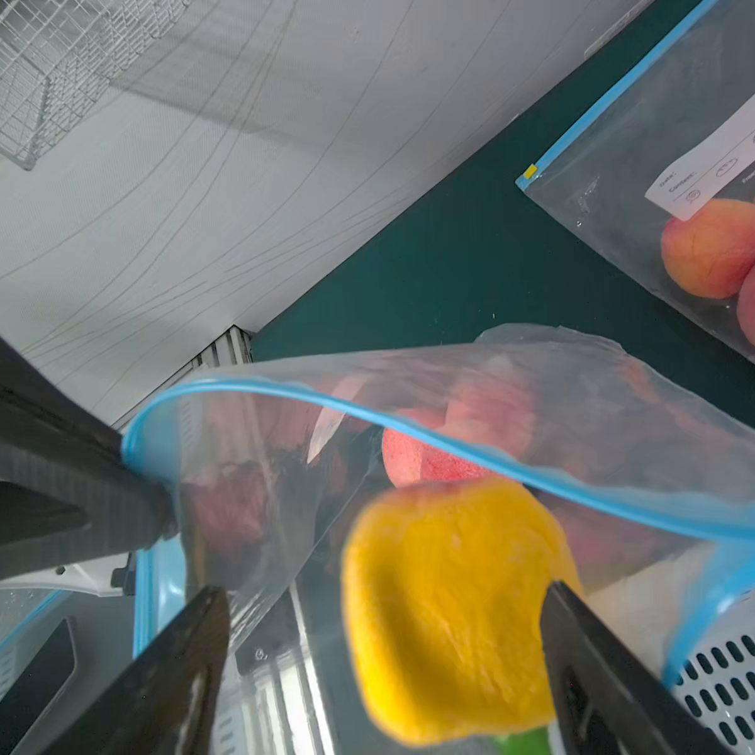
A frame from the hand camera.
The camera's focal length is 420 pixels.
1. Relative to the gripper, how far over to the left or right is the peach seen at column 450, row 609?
0.018 meters right
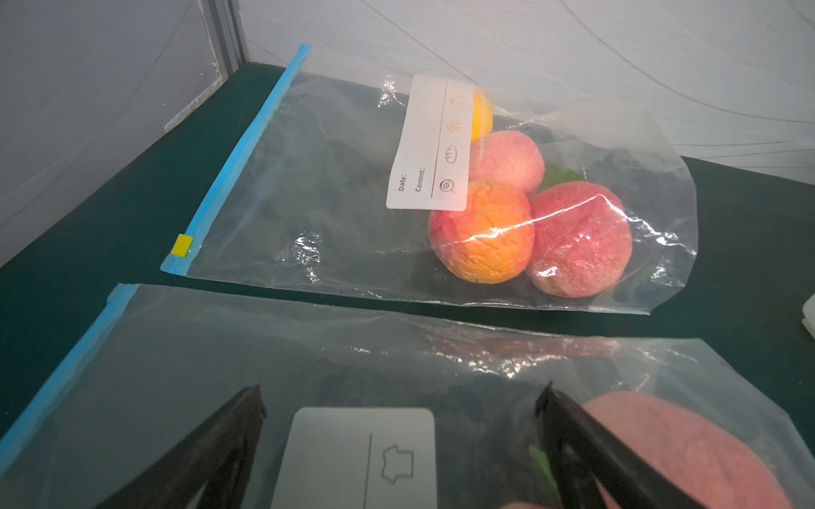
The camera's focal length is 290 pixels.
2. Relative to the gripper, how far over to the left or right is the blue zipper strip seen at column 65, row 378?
0.163 meters left
